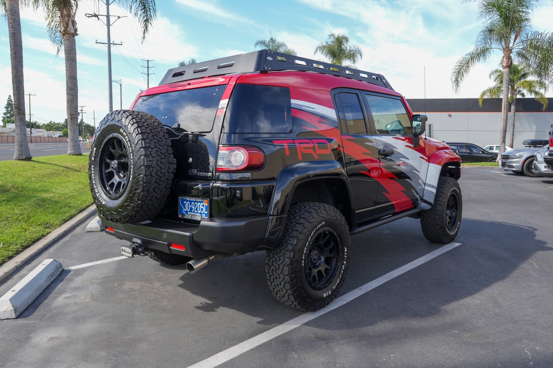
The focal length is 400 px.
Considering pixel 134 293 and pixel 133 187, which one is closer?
pixel 133 187

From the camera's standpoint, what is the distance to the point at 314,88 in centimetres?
361

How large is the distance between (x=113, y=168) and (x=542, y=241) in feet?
18.8

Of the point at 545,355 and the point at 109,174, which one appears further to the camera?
the point at 109,174

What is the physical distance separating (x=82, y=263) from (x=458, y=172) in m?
5.27

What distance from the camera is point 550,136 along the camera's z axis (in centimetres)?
1243

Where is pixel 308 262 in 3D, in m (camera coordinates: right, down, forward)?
(0.27, 0.67, 3.37)

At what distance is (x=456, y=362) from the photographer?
2621 mm

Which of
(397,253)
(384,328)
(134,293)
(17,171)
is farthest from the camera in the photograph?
(17,171)

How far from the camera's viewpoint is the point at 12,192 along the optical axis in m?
7.84

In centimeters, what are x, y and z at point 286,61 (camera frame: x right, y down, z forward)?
(10, -115, 370)

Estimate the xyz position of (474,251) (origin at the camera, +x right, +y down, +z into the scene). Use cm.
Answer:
(258, 88, 515)

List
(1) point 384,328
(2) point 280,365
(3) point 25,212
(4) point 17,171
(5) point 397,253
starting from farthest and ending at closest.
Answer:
1. (4) point 17,171
2. (3) point 25,212
3. (5) point 397,253
4. (1) point 384,328
5. (2) point 280,365

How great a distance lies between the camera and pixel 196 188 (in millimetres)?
3053

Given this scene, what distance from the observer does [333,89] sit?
151 inches

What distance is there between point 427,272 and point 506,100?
23193mm

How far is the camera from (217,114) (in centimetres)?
309

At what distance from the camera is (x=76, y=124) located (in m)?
17.1

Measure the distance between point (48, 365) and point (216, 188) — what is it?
63.5 inches

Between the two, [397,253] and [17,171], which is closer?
[397,253]

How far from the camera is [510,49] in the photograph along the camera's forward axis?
22375 mm

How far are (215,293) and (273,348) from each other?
1.16 m

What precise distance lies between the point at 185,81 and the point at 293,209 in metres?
1.62
